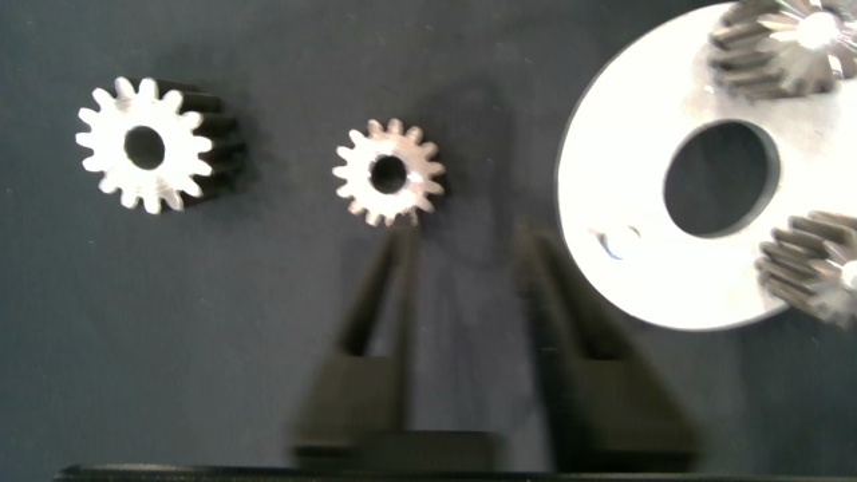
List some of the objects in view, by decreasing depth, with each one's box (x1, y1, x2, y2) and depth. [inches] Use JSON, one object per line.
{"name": "silver metal gear", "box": [332, 119, 445, 225], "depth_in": 7.5}
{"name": "round metal plate", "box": [557, 4, 857, 329], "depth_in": 7.4}
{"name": "silver metal gear", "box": [758, 212, 857, 328], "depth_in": 7.2}
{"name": "metal bevel gear", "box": [76, 78, 242, 214], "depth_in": 6.8}
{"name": "silver metal gear", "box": [710, 0, 857, 98], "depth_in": 6.1}

